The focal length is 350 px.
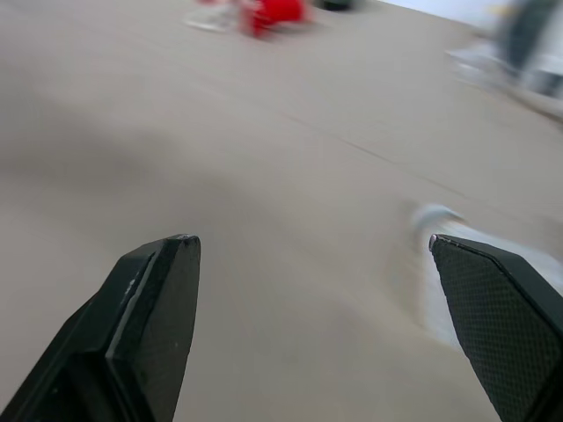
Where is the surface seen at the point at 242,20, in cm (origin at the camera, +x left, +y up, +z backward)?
(5.3, 24.8, -44.2)

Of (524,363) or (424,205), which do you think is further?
(424,205)

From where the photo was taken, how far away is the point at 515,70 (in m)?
0.351

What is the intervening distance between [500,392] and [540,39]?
380 mm

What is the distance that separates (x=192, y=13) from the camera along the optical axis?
1.475 ft

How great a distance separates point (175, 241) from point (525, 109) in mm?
362

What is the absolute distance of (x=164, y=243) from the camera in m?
0.080

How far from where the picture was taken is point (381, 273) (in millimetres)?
170

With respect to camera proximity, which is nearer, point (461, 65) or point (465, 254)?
point (465, 254)

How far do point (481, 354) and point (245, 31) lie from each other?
0.434 meters

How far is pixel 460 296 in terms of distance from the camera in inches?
3.42

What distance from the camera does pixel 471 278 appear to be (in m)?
0.082

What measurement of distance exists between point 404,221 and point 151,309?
0.556ft

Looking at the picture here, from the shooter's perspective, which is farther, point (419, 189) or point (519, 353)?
point (419, 189)

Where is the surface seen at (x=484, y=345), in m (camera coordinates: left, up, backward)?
(-0.045, -0.030, -0.076)

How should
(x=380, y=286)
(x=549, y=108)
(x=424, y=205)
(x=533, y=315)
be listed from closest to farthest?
1. (x=533, y=315)
2. (x=380, y=286)
3. (x=424, y=205)
4. (x=549, y=108)

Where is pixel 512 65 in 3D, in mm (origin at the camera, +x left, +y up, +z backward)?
(-238, 153, -353)

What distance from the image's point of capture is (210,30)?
41.3 cm

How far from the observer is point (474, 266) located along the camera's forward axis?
0.080m

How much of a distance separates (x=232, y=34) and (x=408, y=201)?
312 mm

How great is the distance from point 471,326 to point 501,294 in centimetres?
1.5

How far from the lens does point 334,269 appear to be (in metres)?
0.172

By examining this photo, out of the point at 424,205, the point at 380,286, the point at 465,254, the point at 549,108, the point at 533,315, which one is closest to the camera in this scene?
the point at 533,315
